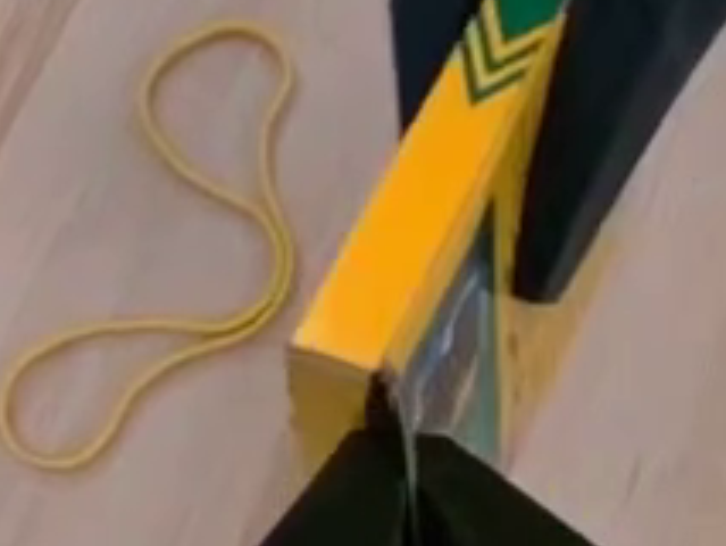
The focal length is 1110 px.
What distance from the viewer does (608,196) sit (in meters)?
0.143

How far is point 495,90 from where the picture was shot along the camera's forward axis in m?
0.123

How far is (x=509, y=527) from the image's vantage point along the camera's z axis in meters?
0.083

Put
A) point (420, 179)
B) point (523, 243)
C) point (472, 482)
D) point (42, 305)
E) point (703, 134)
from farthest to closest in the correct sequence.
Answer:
point (703, 134) → point (42, 305) → point (523, 243) → point (420, 179) → point (472, 482)

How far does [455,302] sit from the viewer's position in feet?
0.392

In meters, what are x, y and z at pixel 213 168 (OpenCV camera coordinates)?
(-0.039, -0.027, 0.285)

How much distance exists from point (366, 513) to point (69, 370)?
19.4 cm

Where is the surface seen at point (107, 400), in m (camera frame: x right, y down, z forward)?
(-0.062, 0.031, 0.264)

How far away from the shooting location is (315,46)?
0.979 ft

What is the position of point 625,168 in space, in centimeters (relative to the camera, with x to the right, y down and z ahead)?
(3.3, -1.3, 14.3)

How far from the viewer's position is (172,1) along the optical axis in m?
0.297

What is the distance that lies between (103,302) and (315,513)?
19.6cm

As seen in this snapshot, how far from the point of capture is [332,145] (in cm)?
29.0

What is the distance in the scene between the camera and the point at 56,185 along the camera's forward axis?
0.278m

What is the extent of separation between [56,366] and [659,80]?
0.575 ft

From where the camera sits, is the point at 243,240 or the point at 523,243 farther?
the point at 243,240

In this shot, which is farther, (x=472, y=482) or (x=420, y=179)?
(x=420, y=179)

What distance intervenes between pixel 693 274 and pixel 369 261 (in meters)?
0.201

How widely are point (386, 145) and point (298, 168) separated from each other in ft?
0.080

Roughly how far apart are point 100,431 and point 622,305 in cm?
13.4

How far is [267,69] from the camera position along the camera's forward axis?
0.295 metres

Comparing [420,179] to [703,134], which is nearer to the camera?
[420,179]

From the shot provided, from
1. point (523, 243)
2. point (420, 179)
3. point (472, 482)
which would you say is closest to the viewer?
point (472, 482)
